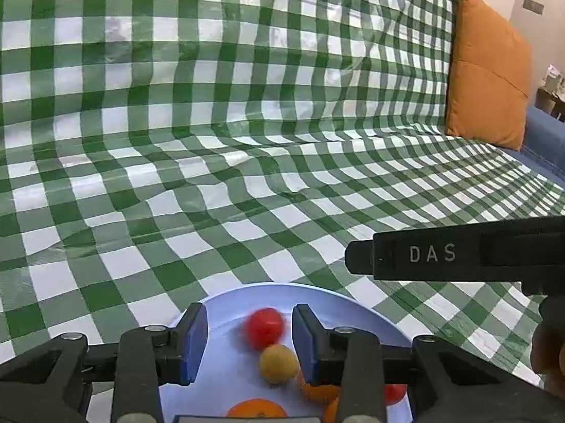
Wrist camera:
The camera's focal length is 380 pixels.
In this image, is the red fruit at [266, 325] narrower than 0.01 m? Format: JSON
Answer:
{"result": false}
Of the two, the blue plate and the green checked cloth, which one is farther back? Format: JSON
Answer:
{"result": "green checked cloth"}
